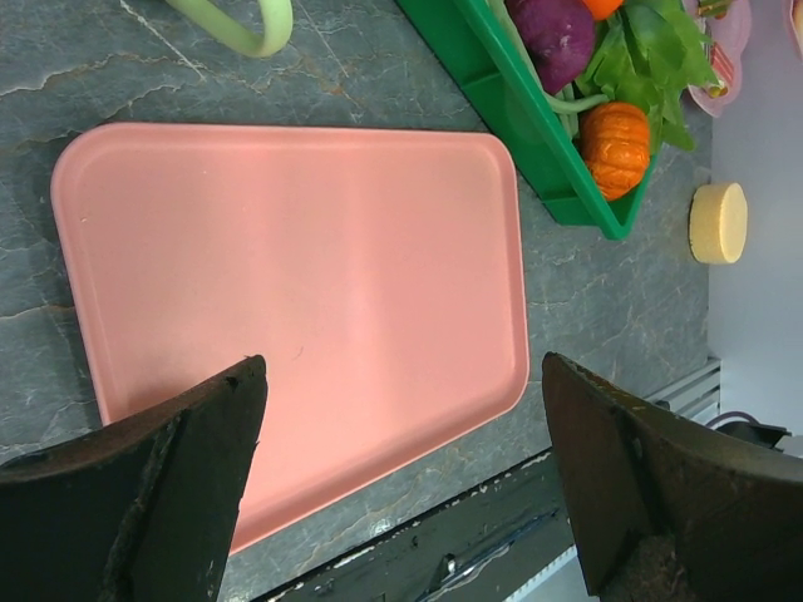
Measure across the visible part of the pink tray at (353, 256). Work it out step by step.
Real span ~ 22.1 cm
Edge pixels: (279, 127), (307, 513)
Span in the image = sqrt((307 - 279)**2 + (513 - 127)**2) = 387 px
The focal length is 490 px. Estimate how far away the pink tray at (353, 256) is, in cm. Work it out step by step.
Distance = focal length * real span / span in the image = 490 * 22.1 / 387 = 28.0 cm
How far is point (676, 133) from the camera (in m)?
0.438
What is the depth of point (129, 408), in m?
0.233
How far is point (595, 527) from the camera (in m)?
0.106
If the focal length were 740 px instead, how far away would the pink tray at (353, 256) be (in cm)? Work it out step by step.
Distance = focal length * real span / span in the image = 740 * 22.1 / 387 = 42.3 cm
